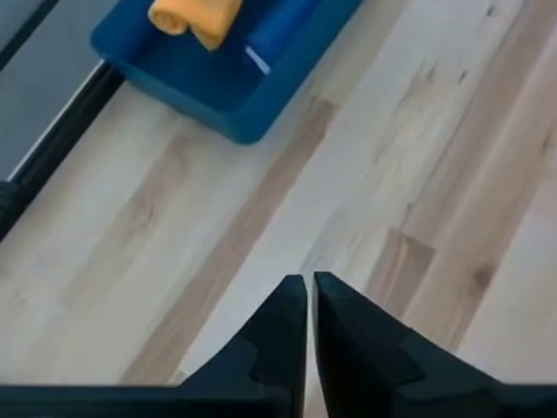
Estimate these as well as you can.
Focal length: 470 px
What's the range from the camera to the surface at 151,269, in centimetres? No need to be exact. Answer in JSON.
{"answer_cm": 41}
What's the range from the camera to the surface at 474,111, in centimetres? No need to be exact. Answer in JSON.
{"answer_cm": 41}
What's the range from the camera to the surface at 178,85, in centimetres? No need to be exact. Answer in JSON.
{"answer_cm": 48}
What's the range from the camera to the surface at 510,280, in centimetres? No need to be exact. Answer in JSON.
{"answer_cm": 36}
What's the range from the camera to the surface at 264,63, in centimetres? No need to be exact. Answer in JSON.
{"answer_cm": 43}
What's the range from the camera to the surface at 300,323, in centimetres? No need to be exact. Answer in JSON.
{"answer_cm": 8}
